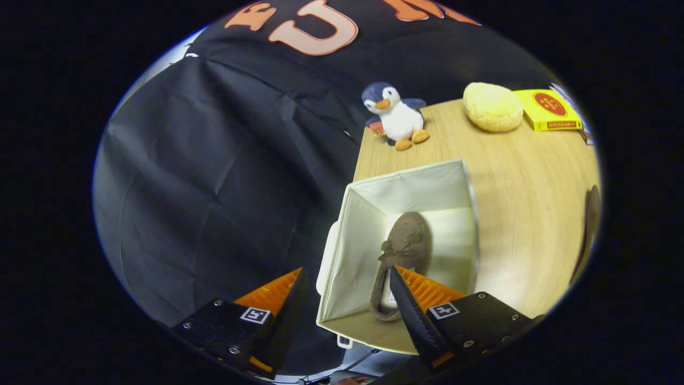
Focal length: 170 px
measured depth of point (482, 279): 21.0 cm
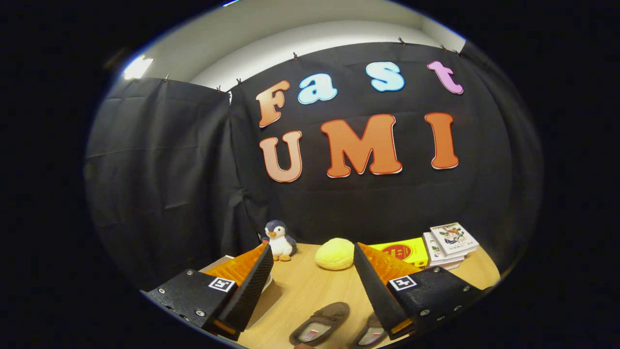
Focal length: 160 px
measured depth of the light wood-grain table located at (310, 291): 42.7 cm
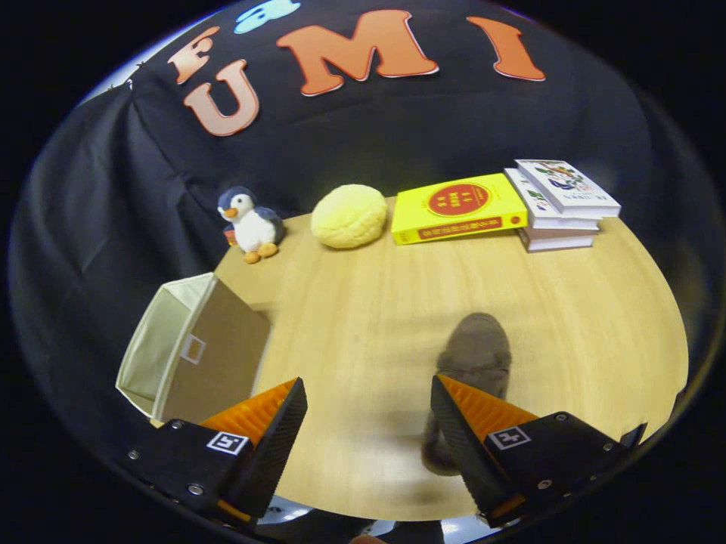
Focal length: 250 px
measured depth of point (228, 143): 65.7 cm
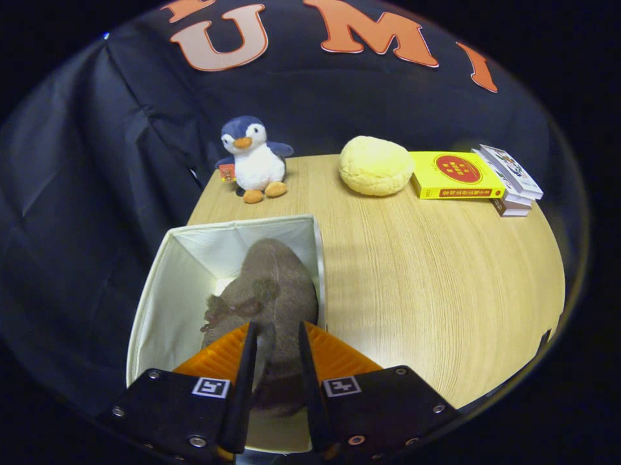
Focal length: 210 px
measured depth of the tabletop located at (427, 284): 32.2 cm
